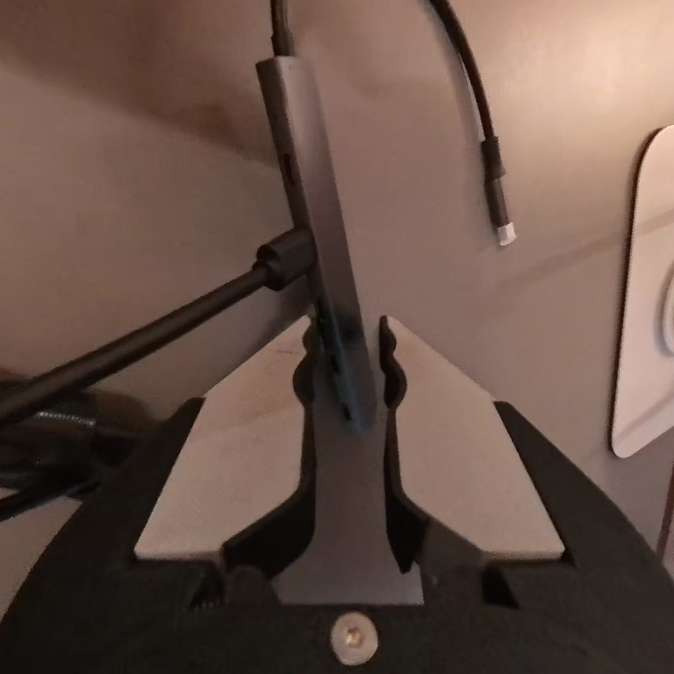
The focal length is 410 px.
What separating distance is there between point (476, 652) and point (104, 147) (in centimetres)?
13.8

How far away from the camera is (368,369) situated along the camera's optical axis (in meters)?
0.156

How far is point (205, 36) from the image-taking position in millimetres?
123

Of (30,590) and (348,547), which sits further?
(348,547)

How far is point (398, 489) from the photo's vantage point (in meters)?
0.071

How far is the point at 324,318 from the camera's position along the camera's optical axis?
138 mm

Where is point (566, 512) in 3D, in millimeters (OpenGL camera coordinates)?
(39, -30, -67)

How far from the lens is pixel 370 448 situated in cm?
18.1

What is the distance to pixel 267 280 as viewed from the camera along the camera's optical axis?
0.361ft

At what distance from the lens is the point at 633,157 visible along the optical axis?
0.232m

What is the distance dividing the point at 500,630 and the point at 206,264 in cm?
12.2

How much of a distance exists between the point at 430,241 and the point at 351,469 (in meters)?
0.106

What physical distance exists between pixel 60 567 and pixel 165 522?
0.015 m

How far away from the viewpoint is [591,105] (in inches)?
8.15

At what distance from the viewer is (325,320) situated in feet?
0.455

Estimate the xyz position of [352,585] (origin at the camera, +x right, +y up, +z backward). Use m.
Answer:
(0.008, -0.123, -0.192)

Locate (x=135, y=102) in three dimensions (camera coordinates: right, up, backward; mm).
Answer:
(-55, 63, -118)

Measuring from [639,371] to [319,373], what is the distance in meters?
0.253
